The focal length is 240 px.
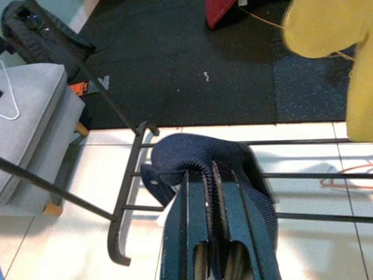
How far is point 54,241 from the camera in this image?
0.866 meters

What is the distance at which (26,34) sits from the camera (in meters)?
1.146

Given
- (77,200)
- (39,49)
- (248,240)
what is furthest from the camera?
(39,49)

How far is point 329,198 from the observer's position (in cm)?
70.6

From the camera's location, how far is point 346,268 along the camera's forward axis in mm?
620

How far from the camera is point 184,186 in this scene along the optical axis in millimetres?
86

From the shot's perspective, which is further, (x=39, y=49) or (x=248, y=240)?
(x=39, y=49)

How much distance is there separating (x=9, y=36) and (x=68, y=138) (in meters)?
0.670

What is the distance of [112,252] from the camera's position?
68.2 cm

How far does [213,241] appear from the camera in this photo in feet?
0.246

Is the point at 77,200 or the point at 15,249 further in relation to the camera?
the point at 15,249

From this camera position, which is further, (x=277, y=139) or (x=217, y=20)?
(x=217, y=20)

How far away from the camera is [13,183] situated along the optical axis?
65.4 cm

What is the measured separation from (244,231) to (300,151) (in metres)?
0.822

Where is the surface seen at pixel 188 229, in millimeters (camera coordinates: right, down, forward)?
(1, 27, 69)

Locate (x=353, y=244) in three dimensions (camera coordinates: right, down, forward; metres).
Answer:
(0.455, 0.290, 0.643)

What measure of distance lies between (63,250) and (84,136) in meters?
0.477

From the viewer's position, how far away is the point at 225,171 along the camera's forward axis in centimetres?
9.4

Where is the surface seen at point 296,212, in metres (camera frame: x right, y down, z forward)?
(0.333, 0.225, 0.711)

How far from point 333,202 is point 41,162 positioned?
919 millimetres

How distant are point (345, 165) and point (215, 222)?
32.41 inches

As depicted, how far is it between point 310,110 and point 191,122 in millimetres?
447

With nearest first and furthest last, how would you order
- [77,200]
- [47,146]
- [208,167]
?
[208,167], [77,200], [47,146]
